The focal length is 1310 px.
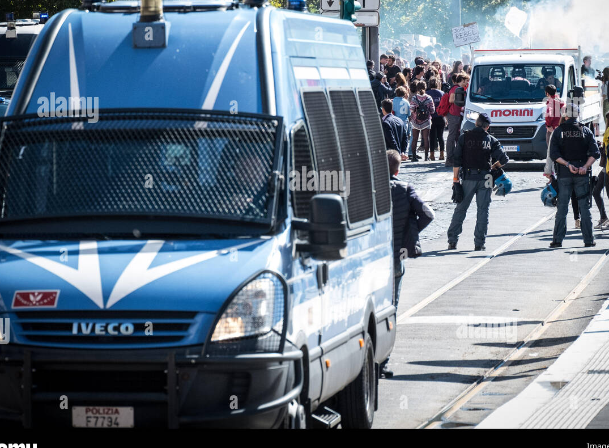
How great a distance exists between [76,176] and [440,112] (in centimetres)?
2165

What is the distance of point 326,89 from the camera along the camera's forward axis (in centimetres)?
817

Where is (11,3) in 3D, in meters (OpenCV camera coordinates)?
(-8.15, -6.13, 36.37)

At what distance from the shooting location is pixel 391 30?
219 ft

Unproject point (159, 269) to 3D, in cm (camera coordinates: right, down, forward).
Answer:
(-72, 23, 647)

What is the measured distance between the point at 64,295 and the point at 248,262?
92 centimetres

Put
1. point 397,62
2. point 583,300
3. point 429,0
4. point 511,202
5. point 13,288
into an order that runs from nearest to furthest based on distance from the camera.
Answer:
point 13,288 < point 583,300 < point 511,202 < point 397,62 < point 429,0

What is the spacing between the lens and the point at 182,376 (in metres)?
6.31

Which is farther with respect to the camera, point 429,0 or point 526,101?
point 429,0

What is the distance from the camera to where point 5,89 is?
27.4 metres

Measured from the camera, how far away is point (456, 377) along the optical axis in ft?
35.4

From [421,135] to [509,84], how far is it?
312 cm

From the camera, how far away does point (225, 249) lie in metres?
6.67

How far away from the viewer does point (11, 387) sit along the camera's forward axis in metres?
6.45

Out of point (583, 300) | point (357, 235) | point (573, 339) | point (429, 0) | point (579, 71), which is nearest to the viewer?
point (357, 235)

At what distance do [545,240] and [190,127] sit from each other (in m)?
13.3

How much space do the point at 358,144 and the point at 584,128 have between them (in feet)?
35.3

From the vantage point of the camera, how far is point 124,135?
7.08 m

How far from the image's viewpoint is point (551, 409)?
9.04 m

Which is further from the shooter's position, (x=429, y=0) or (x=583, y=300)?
(x=429, y=0)

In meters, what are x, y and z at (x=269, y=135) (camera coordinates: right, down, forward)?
(-0.19, -0.48, 7.03)

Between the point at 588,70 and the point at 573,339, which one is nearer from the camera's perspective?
the point at 573,339

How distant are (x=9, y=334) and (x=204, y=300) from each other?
986 mm
